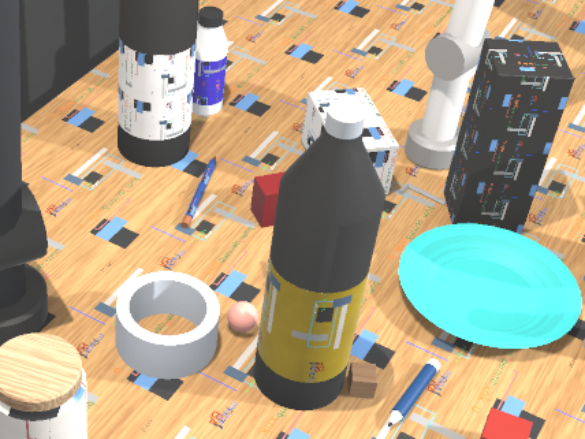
Question: Which of these is closer to the viewer: the marker at (414, 391) or pixel (410, 82)?
Answer: the marker at (414, 391)

Question: Taking depth into account, what's the distance between the pen at (198, 193) and the box at (507, 131)? [meters]
Answer: 0.34 m

Question: Please report the distance between the lens and the pen at (198, 193). [meters]
Answer: 1.24 m

Question: Camera-wise, pixel (49, 293) or pixel (442, 80), which is closer?
Answer: pixel (49, 293)

Question: how far past pixel (468, 400) is pixel (218, 170), depth-wise
[meters]
Answer: 0.23 m

Question: For this image, determine the depth of the box at (507, 131). [meters]
Answer: 1.17 m

Question: depth of pixel (532, 353)
[meters]
Answer: 1.12 m

